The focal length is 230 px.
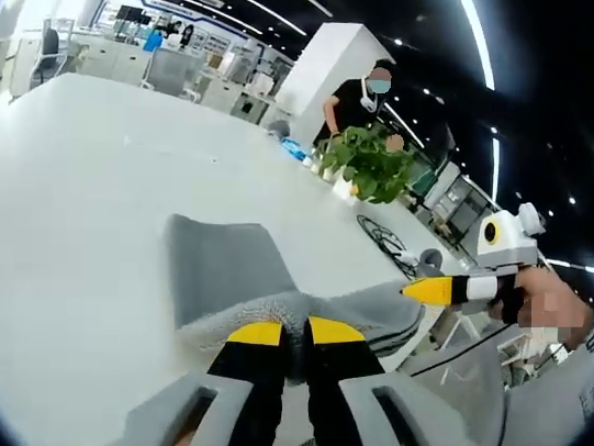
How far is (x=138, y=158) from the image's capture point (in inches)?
15.15

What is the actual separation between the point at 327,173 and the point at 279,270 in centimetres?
70.9

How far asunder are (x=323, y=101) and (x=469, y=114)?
2891 millimetres

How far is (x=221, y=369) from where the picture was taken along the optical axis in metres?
0.07

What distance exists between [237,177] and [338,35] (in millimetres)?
3969

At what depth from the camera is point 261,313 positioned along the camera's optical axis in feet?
0.36

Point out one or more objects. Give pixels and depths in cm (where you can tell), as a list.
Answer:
- leafy green potted plant (370, 157): 79.0 cm
- grey terry-cloth towel (231, 274): 29.4 cm
- broad white worktop (60, 187)
- black wire coil (384, 244)

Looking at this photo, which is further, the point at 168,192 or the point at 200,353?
the point at 168,192

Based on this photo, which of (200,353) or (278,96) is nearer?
(200,353)

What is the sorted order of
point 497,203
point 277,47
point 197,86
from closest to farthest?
1. point 197,86
2. point 497,203
3. point 277,47

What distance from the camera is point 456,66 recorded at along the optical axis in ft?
7.68

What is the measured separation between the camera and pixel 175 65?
175.6cm

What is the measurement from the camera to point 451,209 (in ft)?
17.64

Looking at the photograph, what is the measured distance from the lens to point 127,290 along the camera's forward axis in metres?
0.20

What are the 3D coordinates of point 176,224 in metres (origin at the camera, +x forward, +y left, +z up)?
(0.294, 0.168, -0.003)

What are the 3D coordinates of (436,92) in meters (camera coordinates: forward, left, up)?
(3.432, -2.721, 2.534)

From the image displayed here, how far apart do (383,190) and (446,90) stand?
409.4 centimetres

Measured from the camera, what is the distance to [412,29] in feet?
7.45
